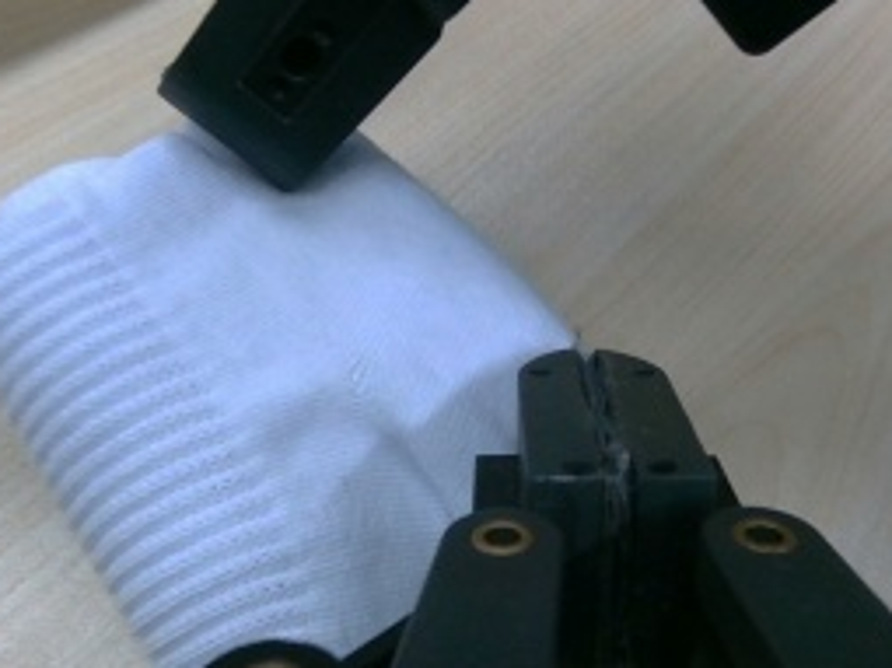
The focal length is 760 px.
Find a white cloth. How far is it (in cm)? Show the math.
Position in the image: (250, 344)
Endpoints: (62, 492), (483, 243)
Size in the image = √((483 - 62)² + (492 - 243)²) = 489 px
Physical size ≈ 6.3 cm
Distance from the camera = focal length × physical size / size in the image = 760 × 6.3 / 489 = 9.8 cm
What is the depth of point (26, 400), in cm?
9.7
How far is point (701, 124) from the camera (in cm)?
18.8
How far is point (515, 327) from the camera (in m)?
0.099
